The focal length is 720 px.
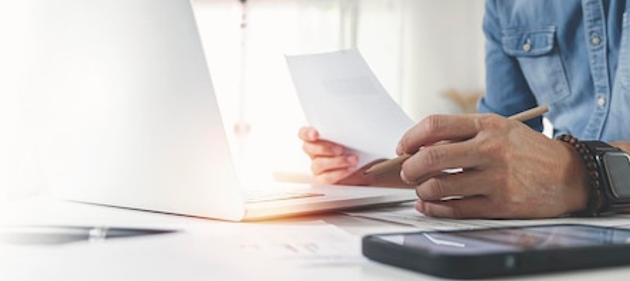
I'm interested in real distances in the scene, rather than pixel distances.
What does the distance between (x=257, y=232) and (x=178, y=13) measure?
0.57 ft

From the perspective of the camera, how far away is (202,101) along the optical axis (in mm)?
561

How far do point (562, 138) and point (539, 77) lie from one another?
1.80 feet

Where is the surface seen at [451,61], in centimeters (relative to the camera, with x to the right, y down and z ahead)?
(87, -50, 453)

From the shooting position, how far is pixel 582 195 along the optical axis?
2.13 ft

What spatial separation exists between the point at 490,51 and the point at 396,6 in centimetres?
325

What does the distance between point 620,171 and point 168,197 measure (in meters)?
0.41

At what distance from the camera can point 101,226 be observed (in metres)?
0.58

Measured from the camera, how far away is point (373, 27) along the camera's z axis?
4.53 meters

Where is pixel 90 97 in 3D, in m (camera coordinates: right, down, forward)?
(-0.22, -0.04, 0.71)

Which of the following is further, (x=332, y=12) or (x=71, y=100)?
(x=332, y=12)

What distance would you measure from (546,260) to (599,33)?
83cm

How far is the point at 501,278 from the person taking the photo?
0.32m

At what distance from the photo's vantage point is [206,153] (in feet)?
1.89

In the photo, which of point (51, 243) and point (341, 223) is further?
point (341, 223)

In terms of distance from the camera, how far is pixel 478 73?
14.8 feet

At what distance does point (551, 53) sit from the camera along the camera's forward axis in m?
1.17

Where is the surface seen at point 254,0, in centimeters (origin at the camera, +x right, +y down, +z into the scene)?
(-37, -87, 454)

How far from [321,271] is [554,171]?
36cm

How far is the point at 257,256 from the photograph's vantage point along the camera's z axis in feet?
1.33

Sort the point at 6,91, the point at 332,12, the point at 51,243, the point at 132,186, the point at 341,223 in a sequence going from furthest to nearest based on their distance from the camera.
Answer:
the point at 332,12 > the point at 6,91 > the point at 132,186 > the point at 341,223 > the point at 51,243

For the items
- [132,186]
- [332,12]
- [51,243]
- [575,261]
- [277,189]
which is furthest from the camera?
[332,12]

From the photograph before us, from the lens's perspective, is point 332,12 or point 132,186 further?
point 332,12
